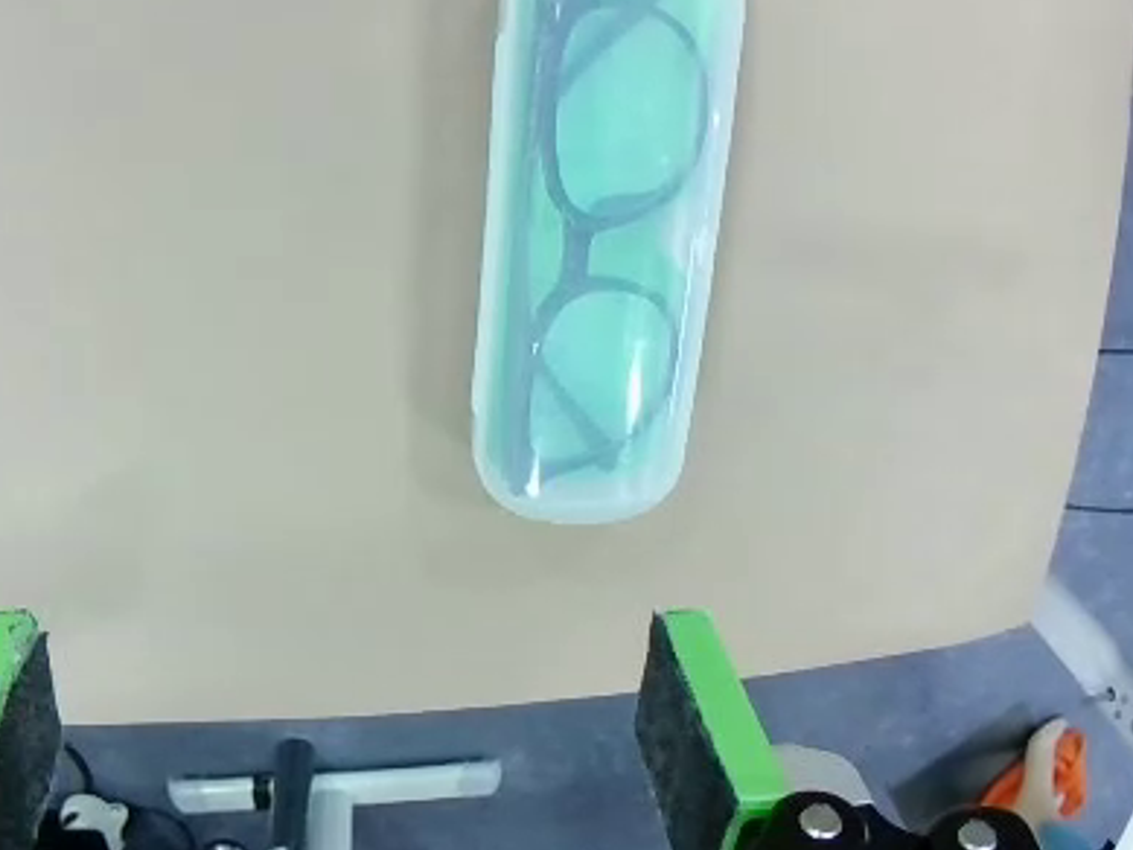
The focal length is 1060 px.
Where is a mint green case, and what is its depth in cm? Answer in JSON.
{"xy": [618, 13], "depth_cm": 24.2}
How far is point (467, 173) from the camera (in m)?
0.283
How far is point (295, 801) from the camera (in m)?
1.436
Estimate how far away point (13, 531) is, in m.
0.320
